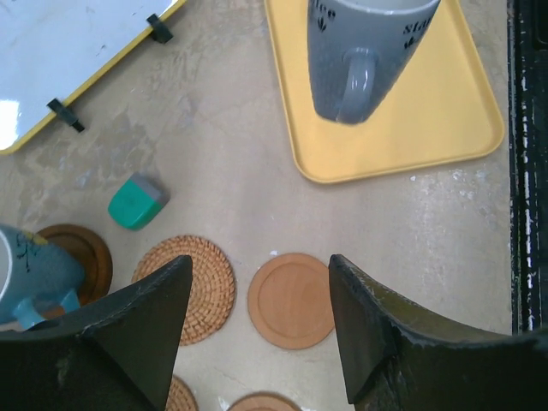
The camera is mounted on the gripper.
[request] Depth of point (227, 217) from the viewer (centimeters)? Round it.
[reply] 35
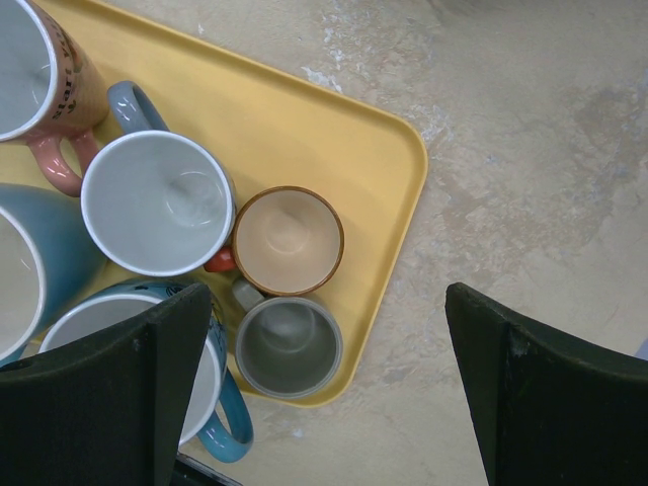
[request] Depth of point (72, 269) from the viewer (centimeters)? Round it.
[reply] 19
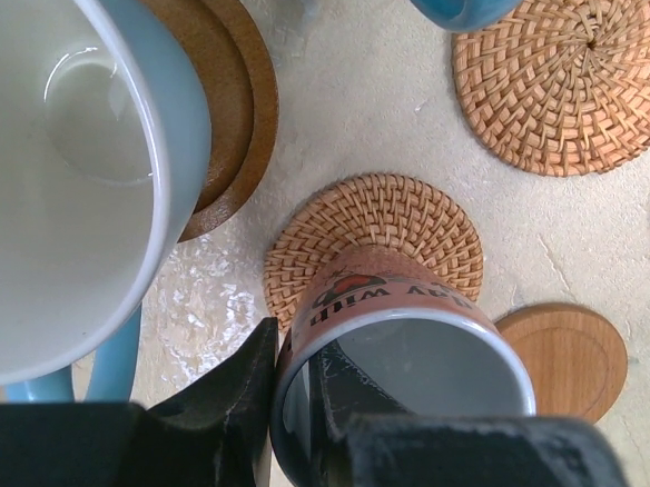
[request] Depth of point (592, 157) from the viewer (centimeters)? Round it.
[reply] 18
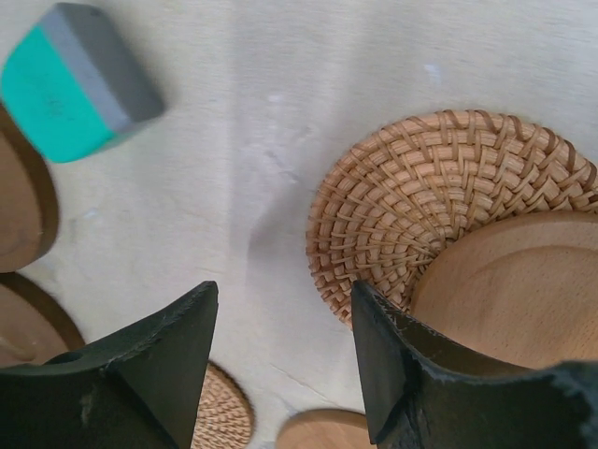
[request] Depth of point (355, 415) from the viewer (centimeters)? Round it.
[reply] 19
